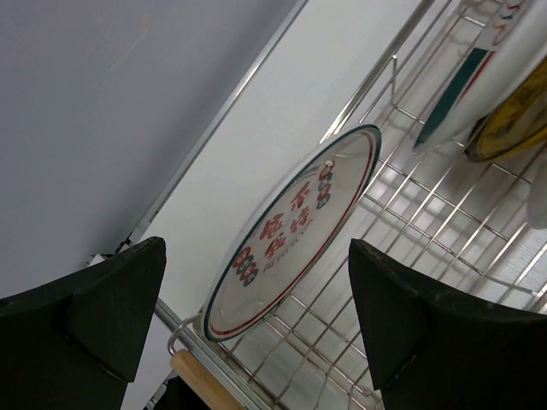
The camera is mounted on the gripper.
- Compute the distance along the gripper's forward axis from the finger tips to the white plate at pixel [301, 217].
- About 9.5 centimeters, forward only.
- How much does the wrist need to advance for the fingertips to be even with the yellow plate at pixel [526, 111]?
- Something like 16.0 centimeters.
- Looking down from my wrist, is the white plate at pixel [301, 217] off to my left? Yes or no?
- no
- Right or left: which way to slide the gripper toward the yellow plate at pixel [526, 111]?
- The yellow plate at pixel [526, 111]? right.
